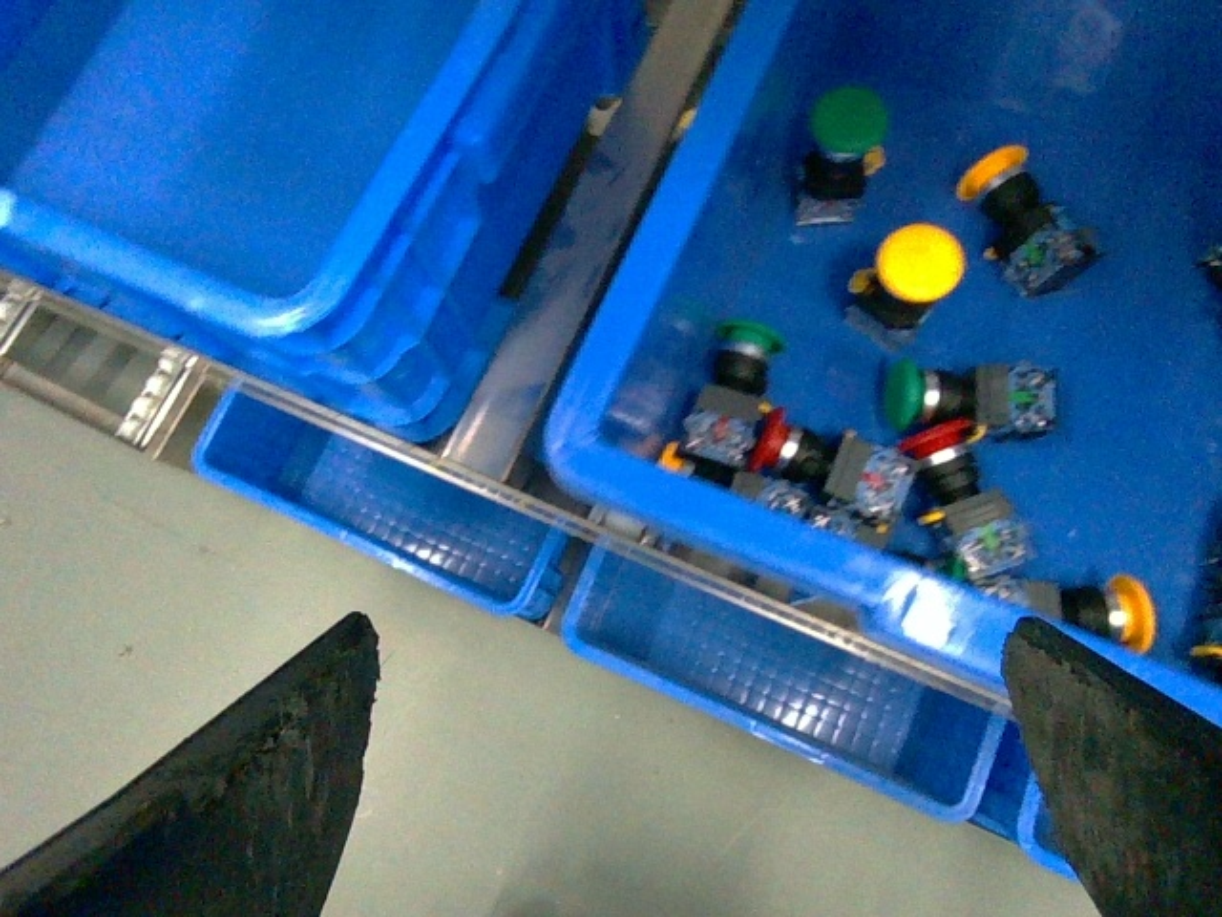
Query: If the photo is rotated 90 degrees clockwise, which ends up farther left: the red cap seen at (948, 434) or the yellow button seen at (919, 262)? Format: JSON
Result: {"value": "the red cap"}
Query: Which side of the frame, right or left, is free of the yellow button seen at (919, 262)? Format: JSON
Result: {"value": "left"}
